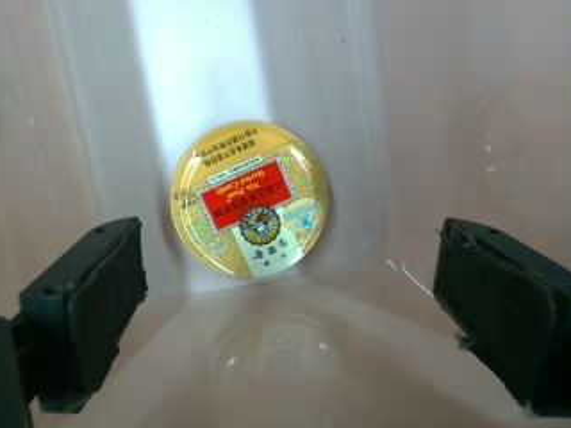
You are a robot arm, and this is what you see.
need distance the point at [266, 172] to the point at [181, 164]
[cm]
approximately 3.6 centimeters
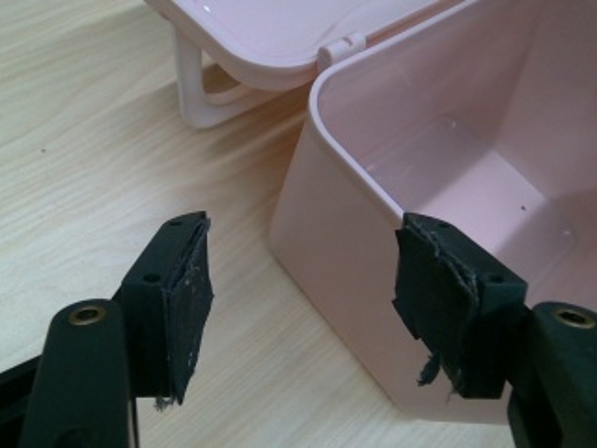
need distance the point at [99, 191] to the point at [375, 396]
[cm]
approximately 20.7 centimeters
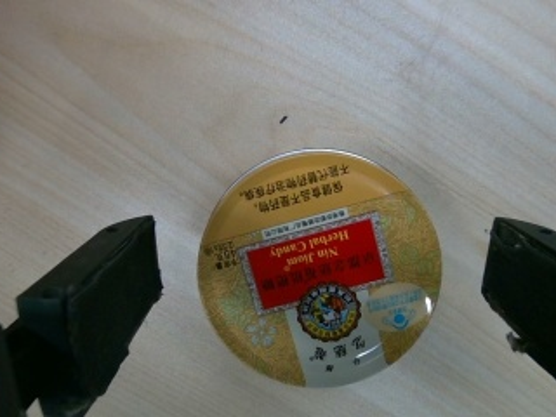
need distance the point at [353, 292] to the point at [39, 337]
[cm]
approximately 7.7 centimeters
